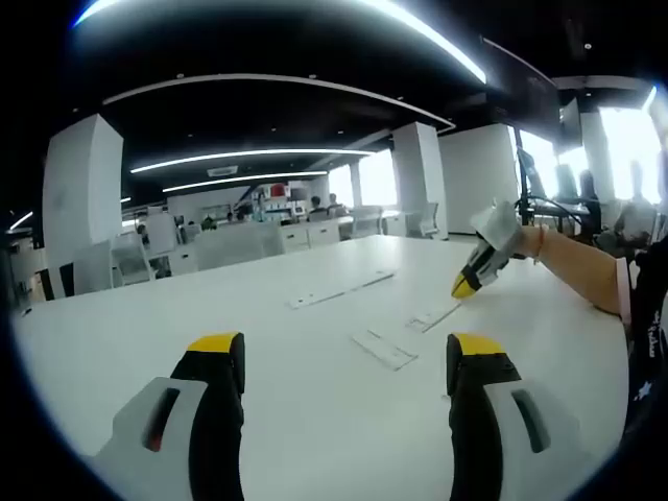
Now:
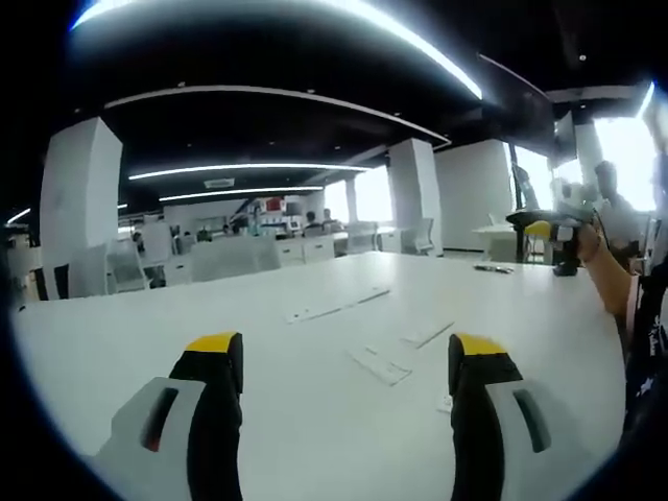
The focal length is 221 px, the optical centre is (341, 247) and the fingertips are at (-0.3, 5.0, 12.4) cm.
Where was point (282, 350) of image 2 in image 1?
[286, 335]
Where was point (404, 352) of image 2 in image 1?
[409, 336]
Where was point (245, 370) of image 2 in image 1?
[247, 367]
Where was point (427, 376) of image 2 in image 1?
[432, 361]
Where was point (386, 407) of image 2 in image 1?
[390, 392]
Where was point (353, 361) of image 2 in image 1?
[356, 345]
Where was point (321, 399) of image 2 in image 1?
[325, 383]
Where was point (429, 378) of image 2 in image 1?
[434, 362]
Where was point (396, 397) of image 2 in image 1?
[399, 381]
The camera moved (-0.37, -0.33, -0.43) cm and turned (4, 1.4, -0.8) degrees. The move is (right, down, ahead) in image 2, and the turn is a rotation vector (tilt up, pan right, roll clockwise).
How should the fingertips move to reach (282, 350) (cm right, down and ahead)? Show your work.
Same point in image 1: (286, 335)
Lens distortion: small
Without the rotation = (286, 335) rotated by (-4, -1.4, 0.8) degrees = (277, 353)
Disparity in x = 277 − 282 = -5 px, too small to triangulate
Depth ≈ 33.4 cm
Right of the camera ≈ -10.0 cm
Down from the camera ≈ 17.3 cm
Offset = (right, down, depth) − fingertips = (-10.0, 17.3, 33.4) − (-0.3, 5.0, 12.4) = (-9.7, 12.3, 21.0) cm
If I closed now, would that point be between the fingertips? no
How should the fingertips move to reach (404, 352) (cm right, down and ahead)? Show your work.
Same point in image 1: (409, 336)
Lens distortion: too large to triangulate
Depth ≈ 30.2 cm
Right of the camera ≈ 9.6 cm
Down from the camera ≈ 16.0 cm
Offset = (right, down, depth) − fingertips = (9.6, 16.0, 30.2) − (-0.3, 5.0, 12.4) = (9.9, 11.0, 17.8) cm
If I closed now, would that point be between the fingertips? no
